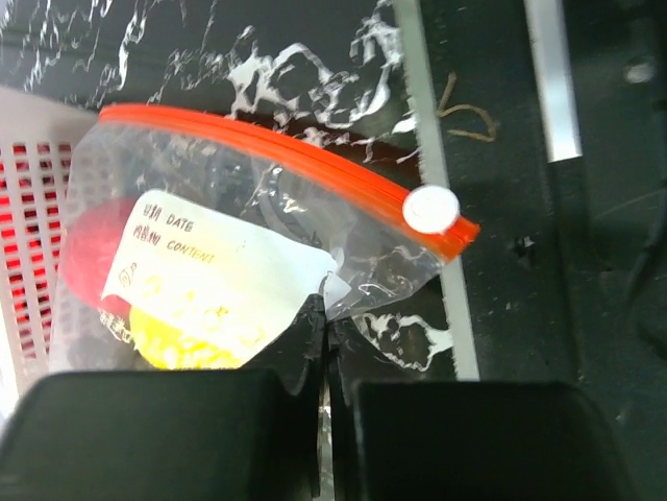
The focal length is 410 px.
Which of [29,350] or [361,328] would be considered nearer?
[361,328]

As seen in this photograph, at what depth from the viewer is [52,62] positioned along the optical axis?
1.307 ft

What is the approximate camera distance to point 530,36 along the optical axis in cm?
13.2

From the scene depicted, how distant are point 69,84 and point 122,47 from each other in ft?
0.41

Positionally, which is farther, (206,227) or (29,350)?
(29,350)

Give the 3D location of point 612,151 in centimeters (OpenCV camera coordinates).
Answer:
(7.5, -2.8, 10.8)

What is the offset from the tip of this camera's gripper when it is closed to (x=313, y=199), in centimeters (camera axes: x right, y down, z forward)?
(-0.6, -4.0, 0.7)

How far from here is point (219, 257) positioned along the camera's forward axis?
0.17m

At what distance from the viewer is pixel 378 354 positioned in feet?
0.30

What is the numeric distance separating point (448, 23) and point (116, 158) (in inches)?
6.96

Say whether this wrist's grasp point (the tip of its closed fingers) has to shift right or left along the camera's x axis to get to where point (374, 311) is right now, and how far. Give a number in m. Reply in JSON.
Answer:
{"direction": "right", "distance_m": 0.019}

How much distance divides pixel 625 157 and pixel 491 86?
54mm

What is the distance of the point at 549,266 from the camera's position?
5.46 inches

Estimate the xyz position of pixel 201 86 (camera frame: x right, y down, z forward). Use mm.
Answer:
(-79, -99, 238)

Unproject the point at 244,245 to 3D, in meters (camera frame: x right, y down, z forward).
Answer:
(-0.037, -0.004, 0.168)

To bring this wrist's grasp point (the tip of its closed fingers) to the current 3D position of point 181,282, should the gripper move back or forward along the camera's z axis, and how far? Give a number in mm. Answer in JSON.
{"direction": "forward", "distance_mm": 25}

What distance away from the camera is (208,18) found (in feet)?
0.73

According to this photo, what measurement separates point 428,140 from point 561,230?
0.06m

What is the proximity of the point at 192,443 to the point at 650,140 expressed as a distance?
0.12 meters

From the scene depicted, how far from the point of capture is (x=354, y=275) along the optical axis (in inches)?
5.79

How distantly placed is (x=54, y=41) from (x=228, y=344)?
397 mm

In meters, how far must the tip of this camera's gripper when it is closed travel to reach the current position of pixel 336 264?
0.02

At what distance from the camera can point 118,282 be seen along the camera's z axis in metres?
0.19

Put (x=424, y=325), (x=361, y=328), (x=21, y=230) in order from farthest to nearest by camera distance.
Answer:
(x=21, y=230) → (x=361, y=328) → (x=424, y=325)

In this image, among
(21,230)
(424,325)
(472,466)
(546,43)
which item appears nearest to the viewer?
(472,466)

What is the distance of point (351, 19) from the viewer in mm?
161

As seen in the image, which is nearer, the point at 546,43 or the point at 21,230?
the point at 546,43
